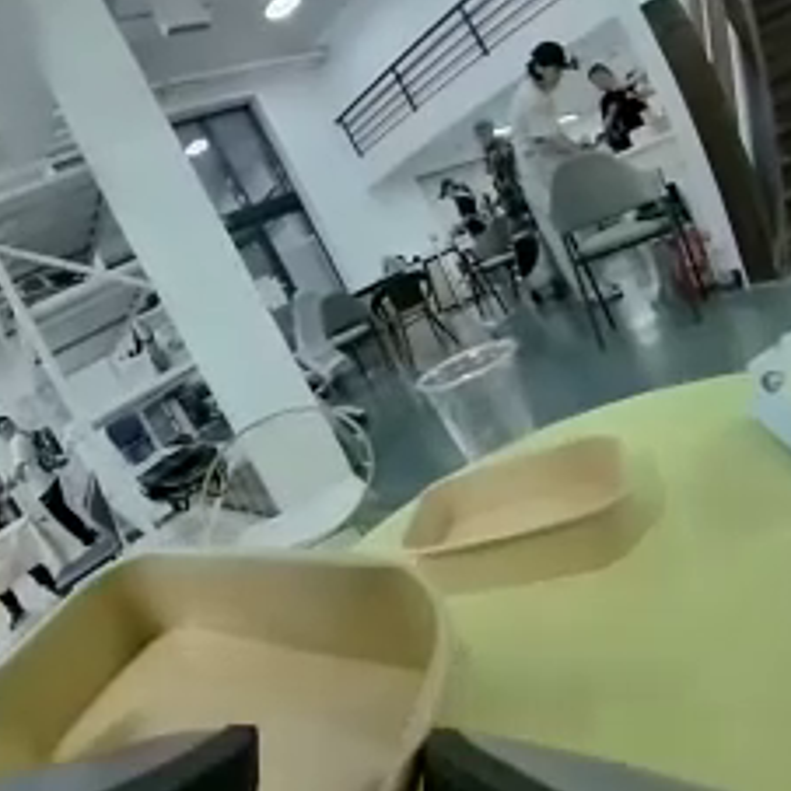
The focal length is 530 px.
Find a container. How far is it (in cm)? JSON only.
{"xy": [474, 393], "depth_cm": 43.7}
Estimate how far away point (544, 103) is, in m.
2.420
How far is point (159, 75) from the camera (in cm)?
583.6
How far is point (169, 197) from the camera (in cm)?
160.1
